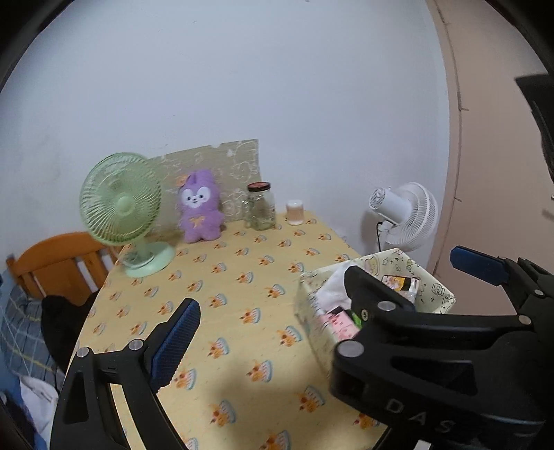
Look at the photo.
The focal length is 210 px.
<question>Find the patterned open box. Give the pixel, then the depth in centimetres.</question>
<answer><433, 287>, 26.1 cm</answer>
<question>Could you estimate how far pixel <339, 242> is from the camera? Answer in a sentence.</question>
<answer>The range from the camera to pixel <339, 242> is 57.3 cm.</answer>
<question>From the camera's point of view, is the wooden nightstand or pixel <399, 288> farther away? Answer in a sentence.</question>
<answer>I can't see the wooden nightstand here.</answer>
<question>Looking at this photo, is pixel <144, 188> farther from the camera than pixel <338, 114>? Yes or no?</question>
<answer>No</answer>
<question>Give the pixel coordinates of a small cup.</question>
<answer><295, 211></answer>
